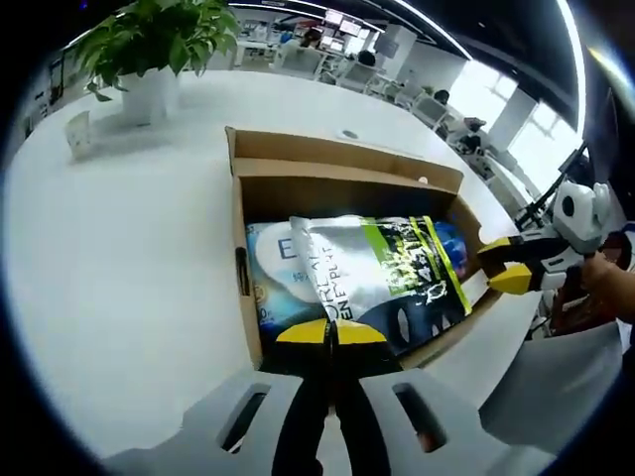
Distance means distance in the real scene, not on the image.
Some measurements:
what is distance between the point at (345,330) and the point at (371,74)
121.2 inches
what is distance between the point at (157,329) and the point at (190,347)
1.5 inches
what is distance between the point at (179,274) and the point at (223,207)
3.9 inches
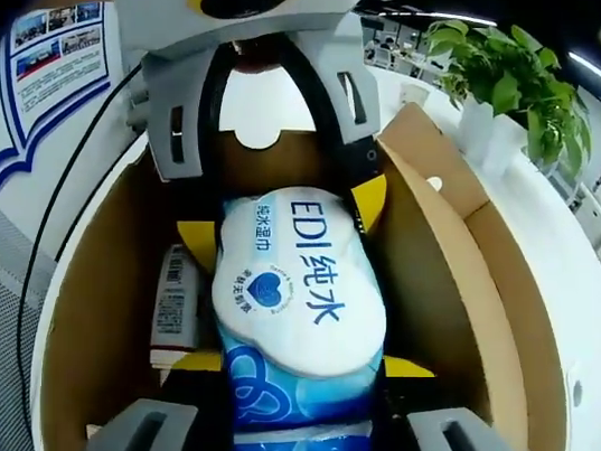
what is distance between the point at (403,213) and the point at (265,123)
12.0 inches
what is distance between the point at (359,88) and the point at (420,223)
2.6 inches
what is distance between the point at (373,162) and the point at (461,363)
3.8 inches
